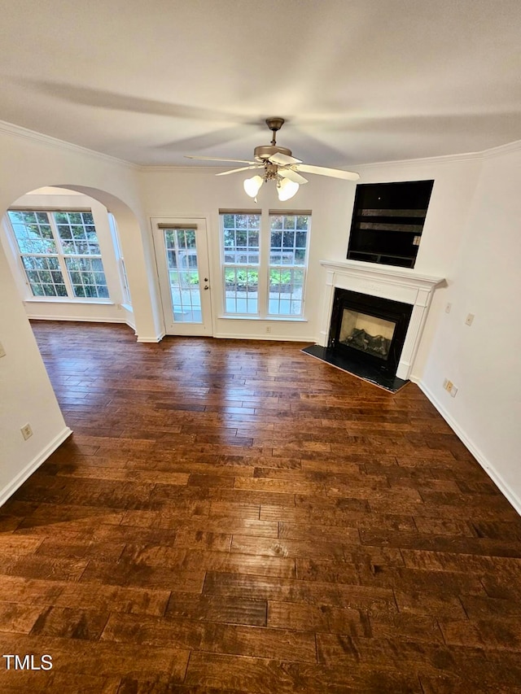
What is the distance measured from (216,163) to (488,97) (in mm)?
2817

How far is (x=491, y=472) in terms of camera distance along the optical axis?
92.5 inches

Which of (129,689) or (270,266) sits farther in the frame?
(270,266)

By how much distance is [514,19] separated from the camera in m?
0.93

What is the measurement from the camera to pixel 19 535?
1.87 metres

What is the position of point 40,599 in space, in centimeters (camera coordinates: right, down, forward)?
(-122, 140, 156)

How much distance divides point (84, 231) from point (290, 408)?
471 cm

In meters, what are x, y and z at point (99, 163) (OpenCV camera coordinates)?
(-1.76, -2.02, 3.10)

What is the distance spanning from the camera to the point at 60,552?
1780 millimetres

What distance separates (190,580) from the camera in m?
1.65

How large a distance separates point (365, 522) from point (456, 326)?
2189mm

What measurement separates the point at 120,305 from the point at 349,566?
17.1 ft

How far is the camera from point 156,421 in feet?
9.44

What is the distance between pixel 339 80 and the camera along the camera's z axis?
53.2 inches

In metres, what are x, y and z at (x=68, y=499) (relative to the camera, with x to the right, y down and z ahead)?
(-1.43, 1.14, 2.10)

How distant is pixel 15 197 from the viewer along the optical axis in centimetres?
214

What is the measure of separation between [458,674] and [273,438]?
172 cm

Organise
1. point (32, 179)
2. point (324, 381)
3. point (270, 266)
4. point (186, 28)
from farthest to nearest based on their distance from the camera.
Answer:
point (270, 266)
point (324, 381)
point (32, 179)
point (186, 28)

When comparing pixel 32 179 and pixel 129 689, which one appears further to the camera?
pixel 32 179

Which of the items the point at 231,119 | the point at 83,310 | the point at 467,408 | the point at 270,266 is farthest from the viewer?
the point at 83,310

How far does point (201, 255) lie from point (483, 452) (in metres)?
4.14

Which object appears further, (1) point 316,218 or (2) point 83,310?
(2) point 83,310

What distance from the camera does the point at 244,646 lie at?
4.62 feet
